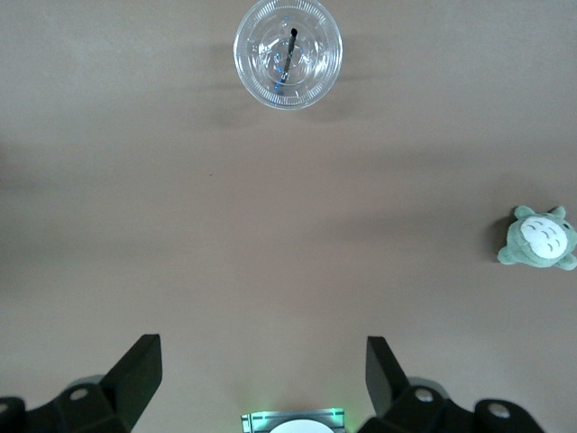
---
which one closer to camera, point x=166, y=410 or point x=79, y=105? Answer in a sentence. Of point x=166, y=410 and point x=79, y=105, the lower depth value goes to point x=79, y=105.
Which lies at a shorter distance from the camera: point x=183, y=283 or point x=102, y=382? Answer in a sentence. When point x=183, y=283 and point x=102, y=382 are compared by distance to the camera, the closer is point x=102, y=382.
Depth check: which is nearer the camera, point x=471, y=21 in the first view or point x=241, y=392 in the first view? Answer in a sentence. In the comparison between point x=471, y=21 in the first view and point x=241, y=392 in the first view, the closer to the camera is point x=471, y=21 in the first view.
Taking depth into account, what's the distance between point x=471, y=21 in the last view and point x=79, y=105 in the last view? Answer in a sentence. Going straight from point x=471, y=21 in the last view to point x=79, y=105 in the last view covers 51.8 cm.
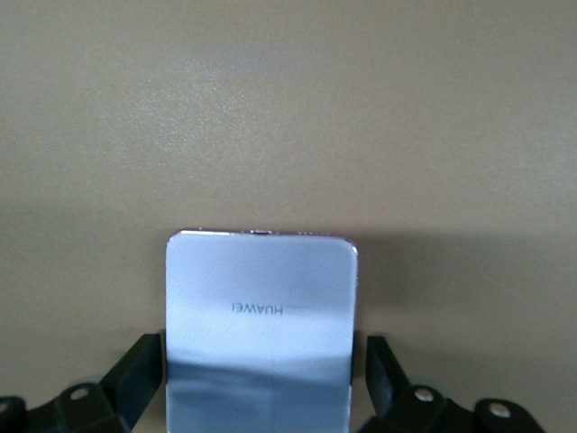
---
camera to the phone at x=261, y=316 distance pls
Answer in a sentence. The phone at x=261, y=316 appears at a camera distance of 13.5 cm.
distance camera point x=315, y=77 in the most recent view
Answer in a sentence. Point x=315, y=77 in the most recent view has a depth from the camera of 14.4 cm.
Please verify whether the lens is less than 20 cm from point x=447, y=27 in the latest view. yes
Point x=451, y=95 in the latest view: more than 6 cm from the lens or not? yes
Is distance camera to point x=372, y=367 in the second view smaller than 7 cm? no
